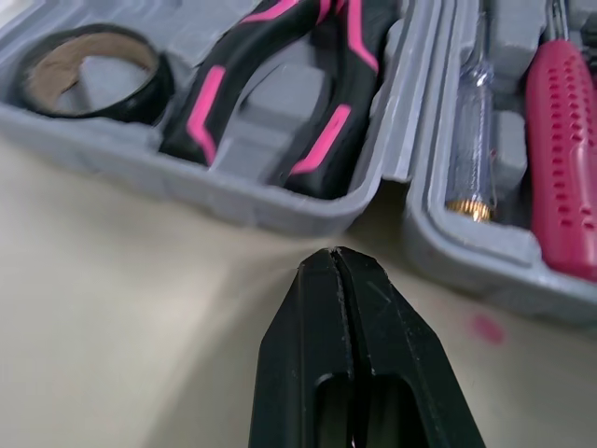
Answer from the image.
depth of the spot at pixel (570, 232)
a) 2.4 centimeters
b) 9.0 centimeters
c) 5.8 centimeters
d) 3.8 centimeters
b) 9.0 centimeters
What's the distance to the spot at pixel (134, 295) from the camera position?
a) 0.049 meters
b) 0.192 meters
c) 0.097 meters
c) 0.097 meters
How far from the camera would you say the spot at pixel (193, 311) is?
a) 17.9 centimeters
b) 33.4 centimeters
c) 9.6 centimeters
c) 9.6 centimeters
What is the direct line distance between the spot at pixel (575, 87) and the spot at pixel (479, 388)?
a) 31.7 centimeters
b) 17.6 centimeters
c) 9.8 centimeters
c) 9.8 centimeters
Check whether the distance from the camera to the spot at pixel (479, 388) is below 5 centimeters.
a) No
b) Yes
a) No
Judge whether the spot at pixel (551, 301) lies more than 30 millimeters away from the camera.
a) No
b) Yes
b) Yes
